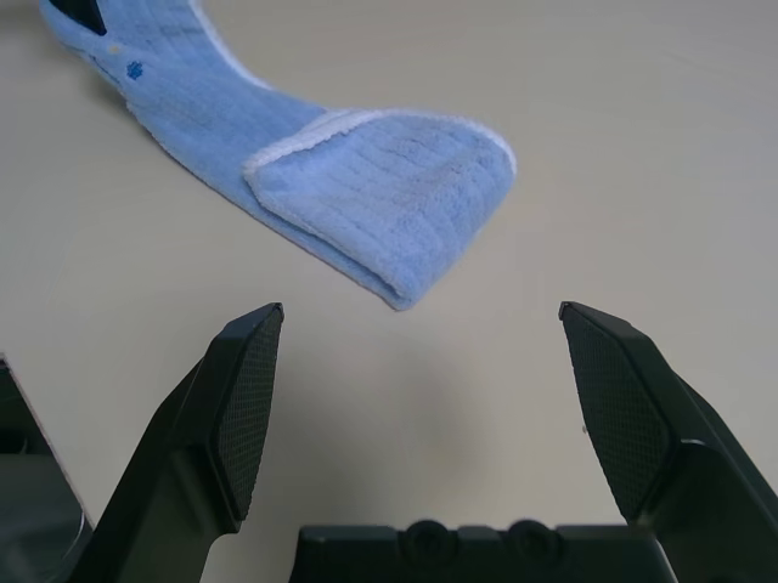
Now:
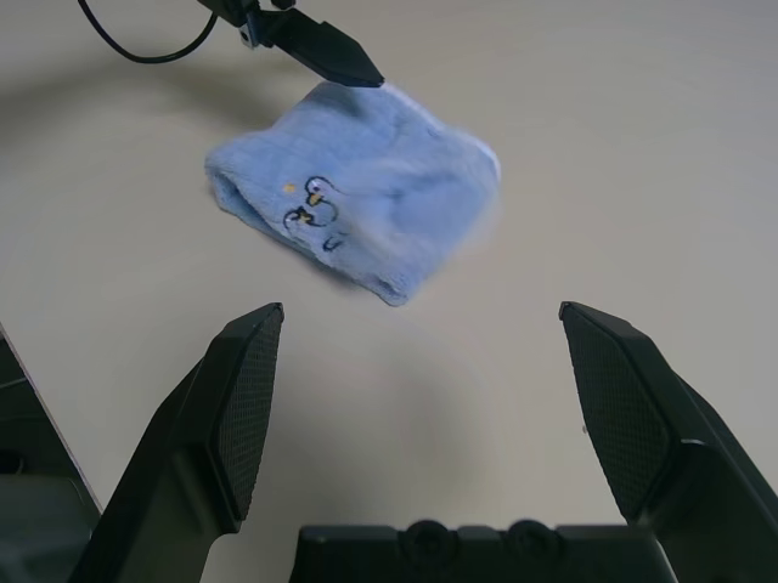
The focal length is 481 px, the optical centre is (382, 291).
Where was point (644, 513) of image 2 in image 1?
on the gripper
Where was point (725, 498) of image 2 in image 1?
on the gripper
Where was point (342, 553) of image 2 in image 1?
on the gripper
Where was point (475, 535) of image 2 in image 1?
on the gripper
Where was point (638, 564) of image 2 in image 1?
on the gripper
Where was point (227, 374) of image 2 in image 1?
on the gripper
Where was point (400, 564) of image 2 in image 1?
on the gripper
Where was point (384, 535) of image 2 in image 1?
on the gripper
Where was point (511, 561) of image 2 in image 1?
on the gripper
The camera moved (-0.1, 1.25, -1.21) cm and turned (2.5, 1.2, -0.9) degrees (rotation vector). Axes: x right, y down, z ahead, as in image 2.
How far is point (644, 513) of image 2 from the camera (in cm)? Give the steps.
Match in image 1: it moves with the camera, so can't triangulate
Depth ≈ 8.1 cm
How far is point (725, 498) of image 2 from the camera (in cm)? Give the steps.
Match in image 1: it moves with the camera, so can't triangulate
Depth ≈ 6.8 cm
